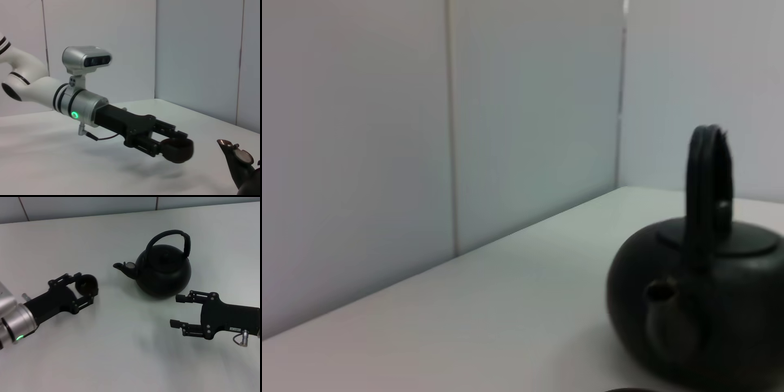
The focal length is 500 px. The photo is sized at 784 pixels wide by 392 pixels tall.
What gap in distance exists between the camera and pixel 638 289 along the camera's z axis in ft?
0.984

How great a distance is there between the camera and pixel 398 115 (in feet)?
1.457

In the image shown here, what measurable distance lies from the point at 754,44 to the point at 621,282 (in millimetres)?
505

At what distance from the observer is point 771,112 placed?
2.223 ft

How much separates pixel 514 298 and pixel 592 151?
14.28 inches

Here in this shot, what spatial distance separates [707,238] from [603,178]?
505mm

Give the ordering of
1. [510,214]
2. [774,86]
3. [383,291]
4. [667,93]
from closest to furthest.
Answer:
[383,291], [510,214], [774,86], [667,93]

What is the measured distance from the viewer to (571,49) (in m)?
0.649

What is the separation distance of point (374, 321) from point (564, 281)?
17.3 cm

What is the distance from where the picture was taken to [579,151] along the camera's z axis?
0.704 m

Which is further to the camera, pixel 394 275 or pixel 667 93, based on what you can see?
pixel 667 93

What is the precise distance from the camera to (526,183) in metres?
0.615

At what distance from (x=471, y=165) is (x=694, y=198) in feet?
0.964

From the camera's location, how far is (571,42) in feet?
2.110

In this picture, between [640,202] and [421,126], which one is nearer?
[421,126]

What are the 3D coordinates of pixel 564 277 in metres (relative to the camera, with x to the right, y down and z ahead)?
(0.045, 0.076, 0.472)

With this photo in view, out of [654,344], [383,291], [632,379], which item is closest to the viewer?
[654,344]

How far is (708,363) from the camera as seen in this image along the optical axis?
27.2 centimetres

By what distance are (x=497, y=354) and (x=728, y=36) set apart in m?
0.558

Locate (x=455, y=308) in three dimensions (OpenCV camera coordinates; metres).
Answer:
(-0.052, 0.092, 0.417)

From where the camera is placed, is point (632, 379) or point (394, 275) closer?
point (632, 379)

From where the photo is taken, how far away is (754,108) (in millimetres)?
688

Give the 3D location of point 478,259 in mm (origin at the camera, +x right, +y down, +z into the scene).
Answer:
(-41, 65, 523)
